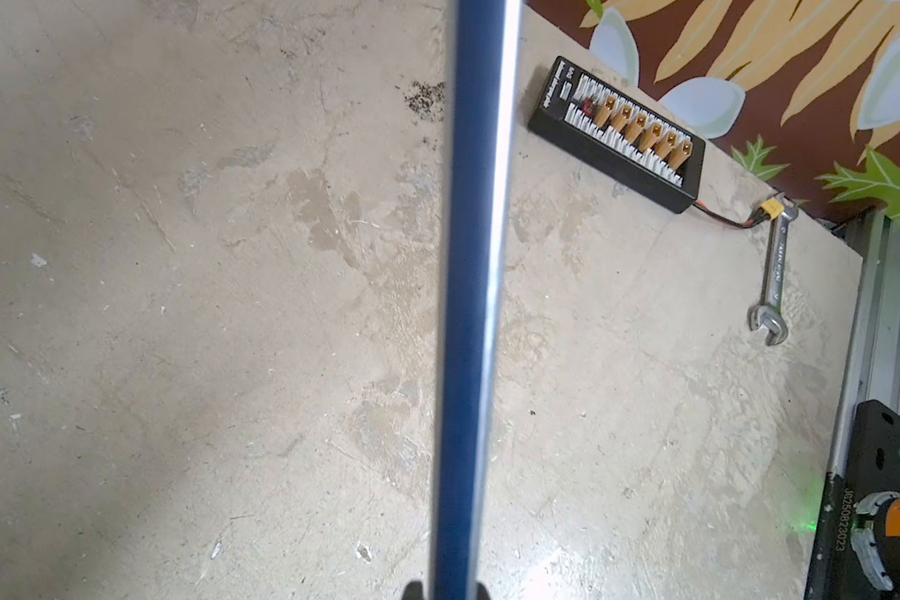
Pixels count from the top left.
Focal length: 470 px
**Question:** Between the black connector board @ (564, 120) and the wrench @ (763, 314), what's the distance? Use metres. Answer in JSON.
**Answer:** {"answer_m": 0.209}

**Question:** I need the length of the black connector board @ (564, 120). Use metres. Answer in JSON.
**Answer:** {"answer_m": 0.141}

